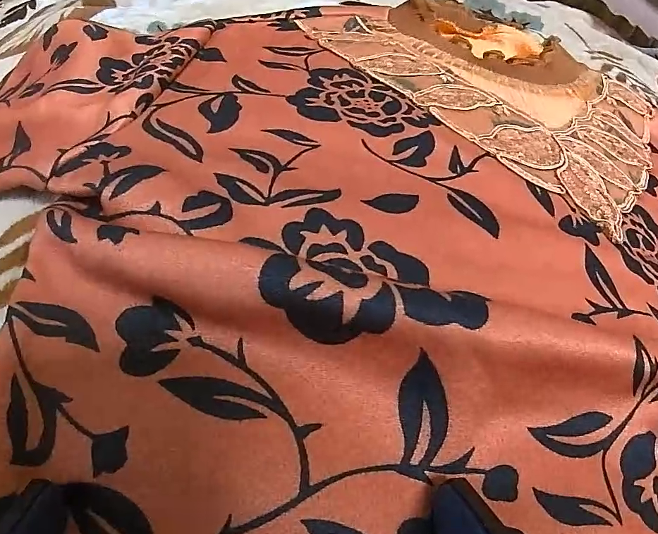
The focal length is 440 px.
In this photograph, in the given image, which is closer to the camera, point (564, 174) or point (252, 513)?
point (252, 513)

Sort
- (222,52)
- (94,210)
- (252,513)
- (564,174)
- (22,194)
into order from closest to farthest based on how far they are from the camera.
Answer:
1. (252,513)
2. (94,210)
3. (22,194)
4. (564,174)
5. (222,52)

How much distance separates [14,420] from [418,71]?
0.27m

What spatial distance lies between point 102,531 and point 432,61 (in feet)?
0.98

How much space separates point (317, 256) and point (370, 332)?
0.04 m

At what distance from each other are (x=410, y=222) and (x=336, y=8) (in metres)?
0.22

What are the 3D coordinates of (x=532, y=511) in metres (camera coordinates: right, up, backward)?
(0.059, -0.060, -0.094)

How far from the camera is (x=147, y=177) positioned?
143 mm

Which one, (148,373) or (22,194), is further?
(22,194)

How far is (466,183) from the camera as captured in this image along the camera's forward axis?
0.602ft

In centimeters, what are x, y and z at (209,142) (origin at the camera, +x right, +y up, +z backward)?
(-4.9, 5.5, -17.6)

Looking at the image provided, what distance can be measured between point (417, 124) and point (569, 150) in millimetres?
97

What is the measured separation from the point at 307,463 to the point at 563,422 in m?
0.08

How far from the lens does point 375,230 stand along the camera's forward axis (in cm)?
15.5

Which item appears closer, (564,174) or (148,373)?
(148,373)

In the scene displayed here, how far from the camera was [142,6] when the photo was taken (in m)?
0.31

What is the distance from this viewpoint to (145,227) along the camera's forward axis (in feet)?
0.43

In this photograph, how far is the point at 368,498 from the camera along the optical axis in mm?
94

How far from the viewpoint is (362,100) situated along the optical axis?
0.712 feet

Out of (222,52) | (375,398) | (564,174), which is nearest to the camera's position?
(375,398)

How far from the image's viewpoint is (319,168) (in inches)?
6.85

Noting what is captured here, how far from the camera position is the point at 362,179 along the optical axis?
17.3 centimetres

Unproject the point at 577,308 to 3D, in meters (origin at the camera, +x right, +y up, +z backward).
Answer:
(0.096, -0.010, -0.146)
